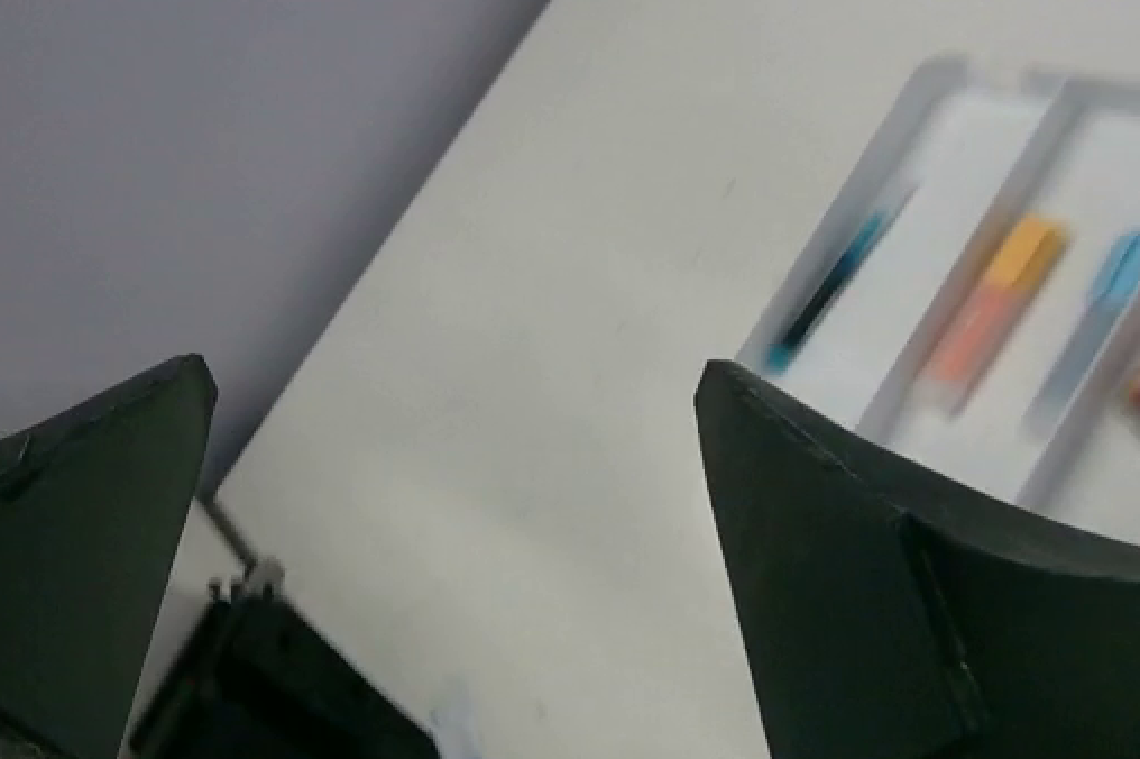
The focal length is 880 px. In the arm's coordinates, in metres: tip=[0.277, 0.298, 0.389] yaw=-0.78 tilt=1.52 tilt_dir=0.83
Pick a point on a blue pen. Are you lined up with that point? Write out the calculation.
Blue pen: at (1134, 250)
Spot straight below the gripper: (978, 712)
Offset right in the picture ≈ 0.133 m
Offset up in the picture ≈ 0.192 m
Picture right, in the arm's axes = (cos(yaw), sin(yaw)) = (cos(-0.78), sin(-0.78)) = (0.711, -0.703)
Picture up, in the arm's axes = (-sin(yaw), cos(yaw)) = (0.703, 0.711)
Move = offset right × picture right + offset up × picture up = 0.133 × (0.711, -0.703) + 0.192 × (0.703, 0.711) = (0.230, 0.043) m
Target = tip + move = (0.277, 0.298) + (0.230, 0.043) = (0.507, 0.341) m
Length of the move = √(0.230² + 0.043²) = 0.234 m
Lined up (within 0.02 m)? 0.234 ≥ 0.02, so no
